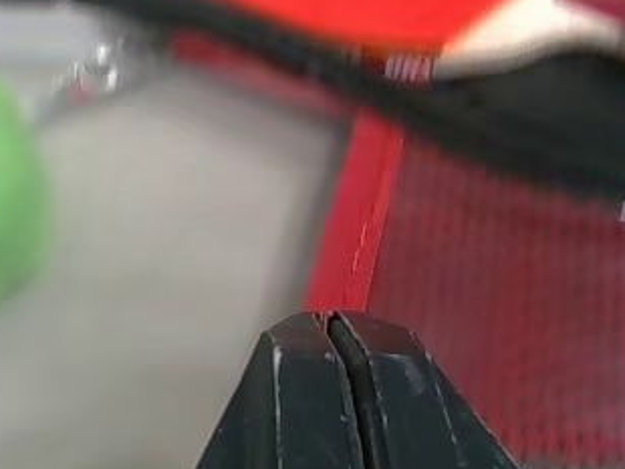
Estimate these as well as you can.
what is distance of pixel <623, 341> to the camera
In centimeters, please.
14.5 centimeters.
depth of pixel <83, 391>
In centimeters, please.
14.0 centimeters.
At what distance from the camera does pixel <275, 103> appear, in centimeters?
20.1 centimeters.
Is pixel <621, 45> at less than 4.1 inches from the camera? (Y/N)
N.
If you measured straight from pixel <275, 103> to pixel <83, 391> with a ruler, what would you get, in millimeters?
93 millimeters.
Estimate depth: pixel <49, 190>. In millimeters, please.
174 millimeters.
